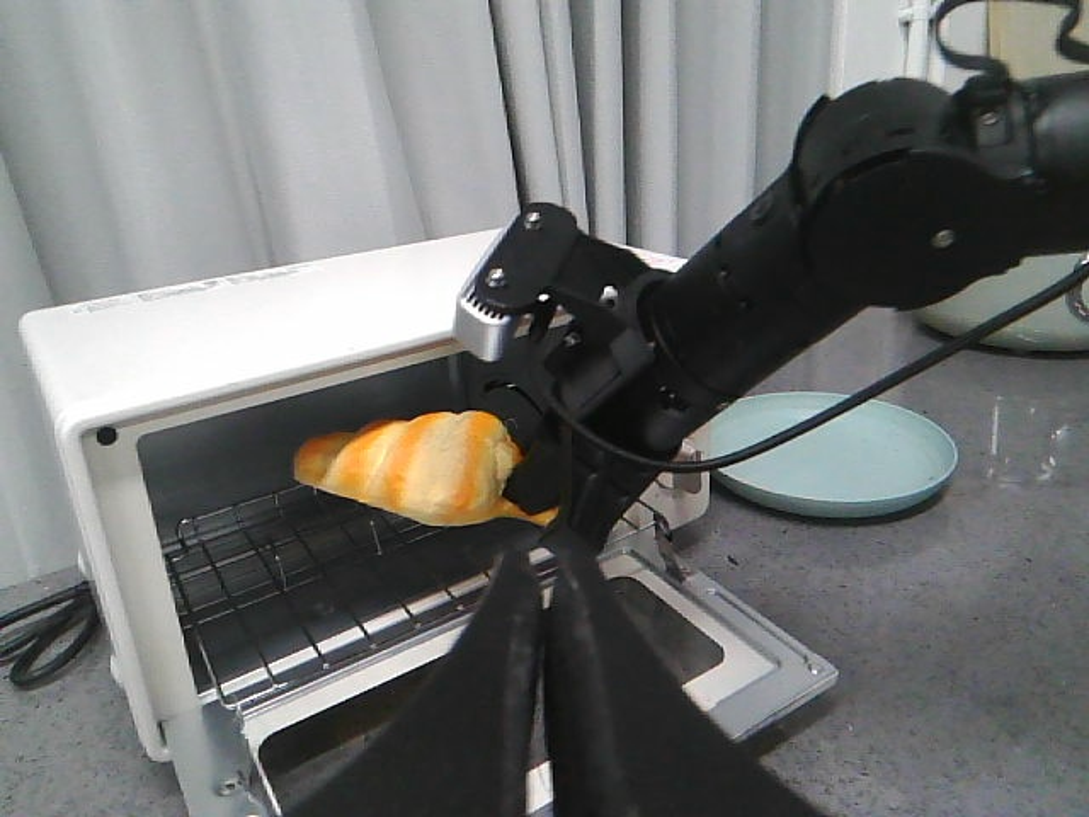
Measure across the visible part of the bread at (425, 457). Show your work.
Physical span ≈ 5.5 cm
Edge pixels: (425, 414), (425, 523)
Span in pixels = 523 − 414 = 109 px
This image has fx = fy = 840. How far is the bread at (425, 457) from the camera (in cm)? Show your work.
Distance from the camera = focal length × physical span ÷ span in pixels = 840 × 5.5 ÷ 109 = 42.4 cm
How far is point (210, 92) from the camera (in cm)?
61.5
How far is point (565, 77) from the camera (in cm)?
78.0
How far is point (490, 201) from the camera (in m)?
0.78
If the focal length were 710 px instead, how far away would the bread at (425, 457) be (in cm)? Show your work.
Distance from the camera = focal length × physical span ÷ span in pixels = 710 × 5.5 ÷ 109 = 35.8 cm
